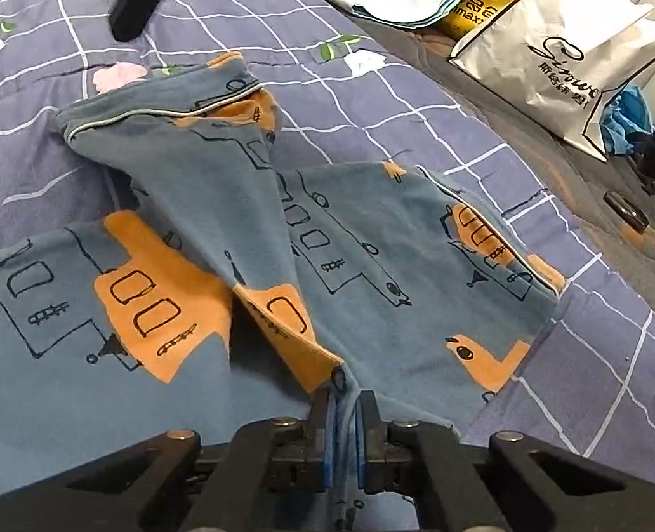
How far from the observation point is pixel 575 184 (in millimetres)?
595

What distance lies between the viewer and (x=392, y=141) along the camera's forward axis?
36.0cm

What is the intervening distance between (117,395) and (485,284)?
198 mm

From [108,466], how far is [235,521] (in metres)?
0.03

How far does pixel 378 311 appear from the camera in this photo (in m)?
0.22

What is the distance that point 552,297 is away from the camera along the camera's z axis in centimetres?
26.8

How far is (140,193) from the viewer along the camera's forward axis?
195 mm

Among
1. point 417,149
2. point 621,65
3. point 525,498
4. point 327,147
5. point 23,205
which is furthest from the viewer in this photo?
point 621,65

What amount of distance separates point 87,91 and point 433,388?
266mm

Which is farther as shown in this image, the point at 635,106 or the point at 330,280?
the point at 635,106

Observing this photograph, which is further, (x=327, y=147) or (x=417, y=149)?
(x=417, y=149)

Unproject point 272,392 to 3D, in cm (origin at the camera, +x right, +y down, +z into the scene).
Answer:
(-2.0, 4.6, 16.8)

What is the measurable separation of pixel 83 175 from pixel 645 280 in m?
0.57

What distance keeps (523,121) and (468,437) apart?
0.67m

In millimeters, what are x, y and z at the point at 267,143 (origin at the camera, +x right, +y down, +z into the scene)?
(-33, -68, 256)

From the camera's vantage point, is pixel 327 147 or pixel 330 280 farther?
pixel 327 147

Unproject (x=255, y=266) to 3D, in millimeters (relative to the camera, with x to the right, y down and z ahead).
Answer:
(-29, 0, 191)

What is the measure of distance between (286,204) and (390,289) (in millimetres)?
67

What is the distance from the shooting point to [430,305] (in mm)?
235

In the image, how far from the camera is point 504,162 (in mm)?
388

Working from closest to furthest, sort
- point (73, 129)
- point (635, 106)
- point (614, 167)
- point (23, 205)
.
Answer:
point (23, 205) → point (73, 129) → point (614, 167) → point (635, 106)

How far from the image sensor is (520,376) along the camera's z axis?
0.22m

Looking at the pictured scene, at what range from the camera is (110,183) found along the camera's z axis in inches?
8.23
